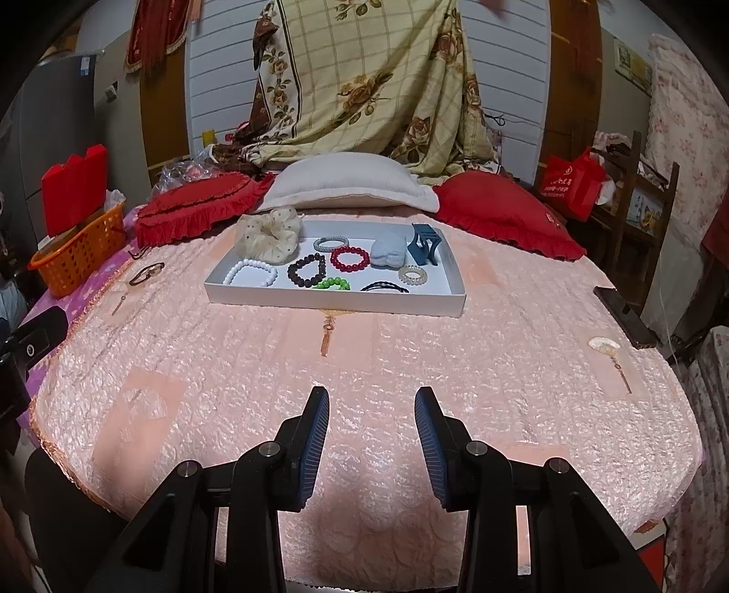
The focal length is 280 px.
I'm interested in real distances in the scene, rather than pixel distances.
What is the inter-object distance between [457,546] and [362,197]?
0.58m

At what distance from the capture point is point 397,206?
62.2 cm

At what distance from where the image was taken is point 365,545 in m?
0.15

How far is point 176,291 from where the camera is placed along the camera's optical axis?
14.24 inches

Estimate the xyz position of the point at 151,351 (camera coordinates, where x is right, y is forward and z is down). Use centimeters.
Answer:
(-26.6, 27.0, 3.4)

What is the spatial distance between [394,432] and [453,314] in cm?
17.3

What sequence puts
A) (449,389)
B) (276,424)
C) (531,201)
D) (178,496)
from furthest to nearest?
(531,201) → (449,389) → (276,424) → (178,496)

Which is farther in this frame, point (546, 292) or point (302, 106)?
point (302, 106)

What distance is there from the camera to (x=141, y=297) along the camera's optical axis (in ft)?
1.16

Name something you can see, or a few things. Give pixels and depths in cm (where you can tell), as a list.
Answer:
- shallow white tray [333,302]: 33.3 cm
- white pillow [351,183]: 54.2 cm
- brown bracelet [147,273]
- cream scrunchie [270,235]: 42.9 cm
- small pale ornament [603,343]: 30.0 cm

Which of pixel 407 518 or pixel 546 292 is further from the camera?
pixel 546 292

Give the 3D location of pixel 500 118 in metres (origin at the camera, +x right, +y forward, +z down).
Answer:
(0.611, 0.923, -0.944)

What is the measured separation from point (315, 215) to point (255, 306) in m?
0.33

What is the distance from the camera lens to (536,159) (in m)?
1.03

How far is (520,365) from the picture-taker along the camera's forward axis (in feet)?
0.91

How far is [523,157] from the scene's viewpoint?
104.2cm

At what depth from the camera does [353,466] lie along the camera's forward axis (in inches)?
7.78

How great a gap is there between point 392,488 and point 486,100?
141.9 centimetres
